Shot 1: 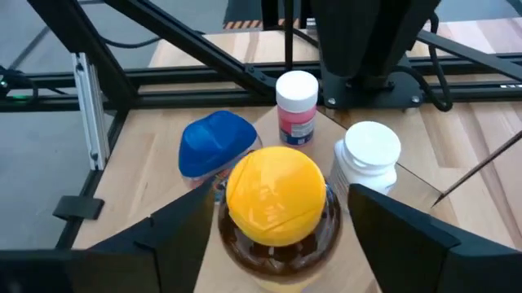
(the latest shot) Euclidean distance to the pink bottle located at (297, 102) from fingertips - 14.7 centimeters.
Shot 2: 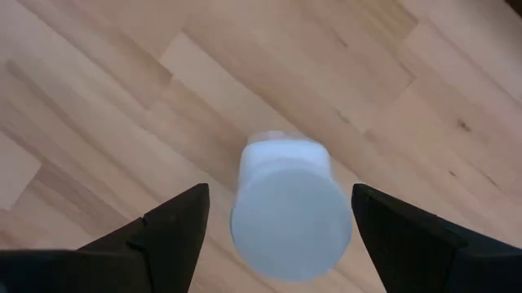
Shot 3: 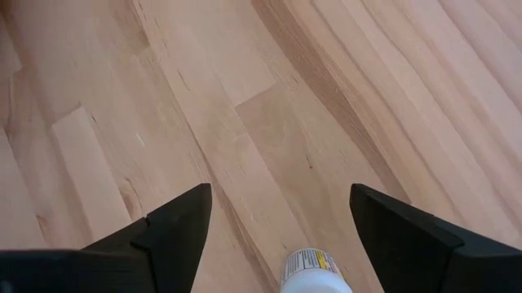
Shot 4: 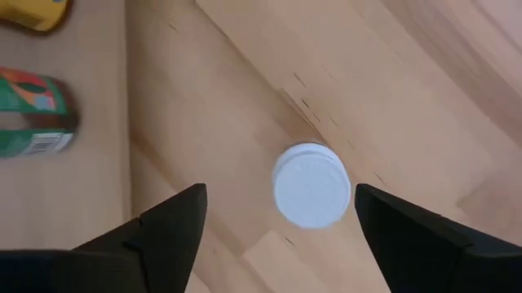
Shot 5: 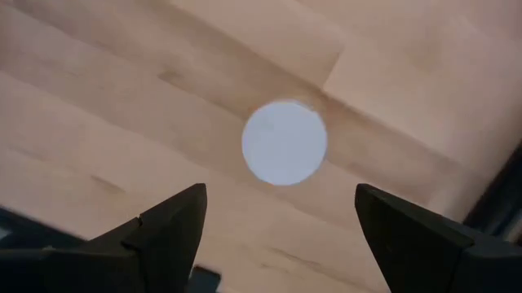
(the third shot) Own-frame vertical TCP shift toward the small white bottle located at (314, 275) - Down.
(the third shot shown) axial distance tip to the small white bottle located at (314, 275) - 3.0 centimeters.
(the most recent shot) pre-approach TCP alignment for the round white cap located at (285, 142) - 0.3 centimeters right, 1.0 centimeters up.
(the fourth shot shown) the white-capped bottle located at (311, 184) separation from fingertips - 4.3 centimeters.
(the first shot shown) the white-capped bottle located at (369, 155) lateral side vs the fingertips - Right.
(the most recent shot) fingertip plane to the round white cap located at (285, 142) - 3.3 centimeters.
